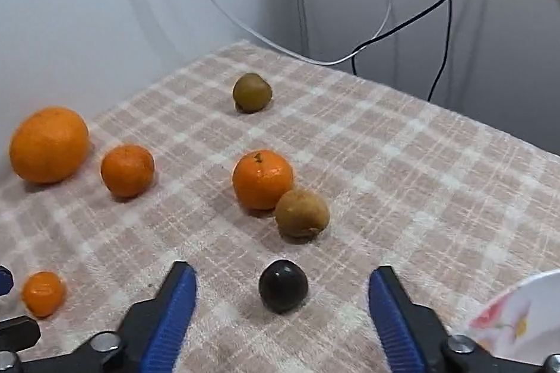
Assuming the axes x right, y down, z forward, what is the location of the brown longan in inches relative to the camera? (0.5, 0.7, 7.7)
From the gripper camera's point of view, where exactly is the tangerine? Please answer with x, y, z in inches using the axes x right, y down, z forward. (-0.3, 0.0, 8.3)
Report x, y, z in inches for the dark plum, relative to the camera, with axes x right, y down, z forward. (0.1, 2.0, 6.5)
